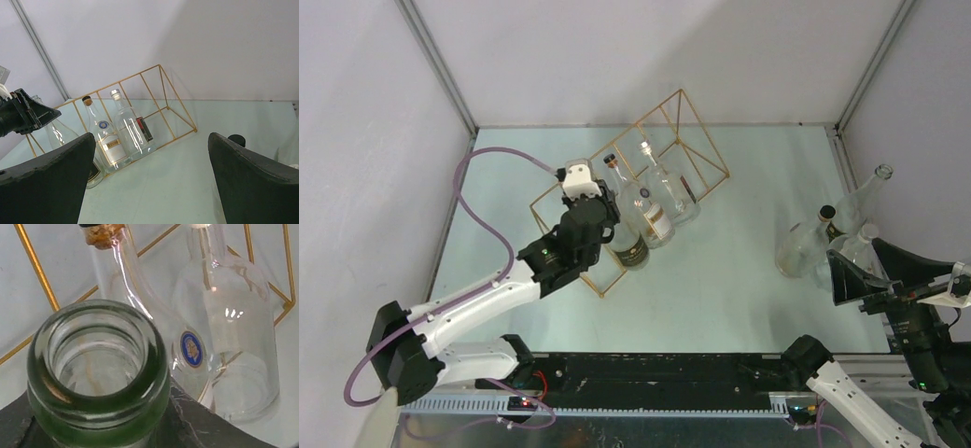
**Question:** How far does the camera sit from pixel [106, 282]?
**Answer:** It's about 25.3 centimetres away.

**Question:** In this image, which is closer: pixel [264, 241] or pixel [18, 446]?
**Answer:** Pixel [18, 446] is nearer the lens.

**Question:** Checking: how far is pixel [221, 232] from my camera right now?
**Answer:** 30.8 centimetres.

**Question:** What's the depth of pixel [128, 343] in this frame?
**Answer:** The depth is 8.8 centimetres.

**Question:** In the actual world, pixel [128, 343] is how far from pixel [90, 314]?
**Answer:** Estimated: 1.1 centimetres.

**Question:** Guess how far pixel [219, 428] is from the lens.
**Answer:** It's roughly 8.8 centimetres from the lens.

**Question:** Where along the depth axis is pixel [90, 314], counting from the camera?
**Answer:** It's roughly 8.8 centimetres from the lens.

